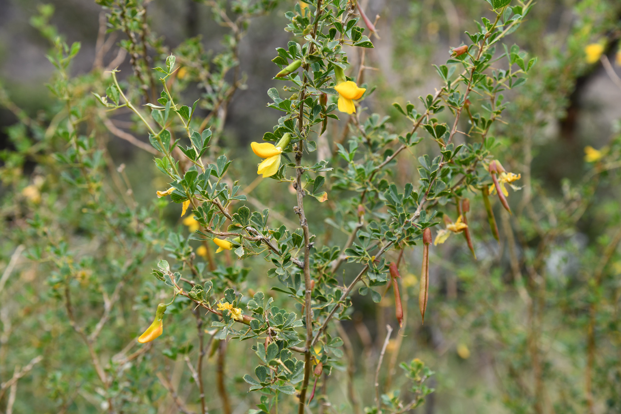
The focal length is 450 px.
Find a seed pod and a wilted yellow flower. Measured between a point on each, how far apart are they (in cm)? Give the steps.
Seed pod: at (425, 274), depth ≈ 24.7 cm
Wilted yellow flower: at (155, 325), depth ≈ 22.9 cm
Offset across the image ≈ 14.3 cm
Depth offset = 24.7 - 22.9 = 1.8 cm
Distance = √(offset across the image² + depth offset²) = √(14.3² + 1.8²) = 14.4 cm
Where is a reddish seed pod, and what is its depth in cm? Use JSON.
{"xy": [396, 293], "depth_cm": 24.2}
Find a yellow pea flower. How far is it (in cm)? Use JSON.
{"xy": [270, 155], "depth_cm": 21.7}
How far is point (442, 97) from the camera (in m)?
0.257
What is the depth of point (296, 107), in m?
0.222
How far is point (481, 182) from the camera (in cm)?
27.5
